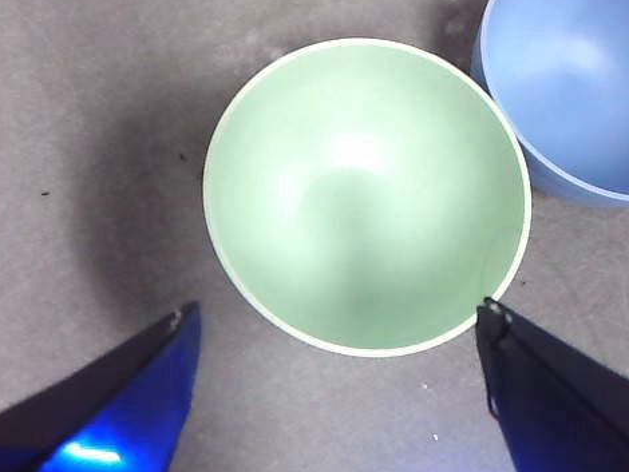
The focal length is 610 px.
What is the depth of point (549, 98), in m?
0.38
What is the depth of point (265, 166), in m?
0.32
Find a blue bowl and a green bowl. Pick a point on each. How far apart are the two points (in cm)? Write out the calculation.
Blue bowl: at (614, 66), depth ≈ 37.8 cm
Green bowl: at (367, 183), depth ≈ 34.9 cm
Offset in the image plane ≈ 17.1 cm
Depth offset = 37.8 − 34.9 = 2.9 cm
Distance = √(offset in the image plane² + depth offset²) = √(17.1² + 2.9²) = 17.3 cm
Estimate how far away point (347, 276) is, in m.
0.33
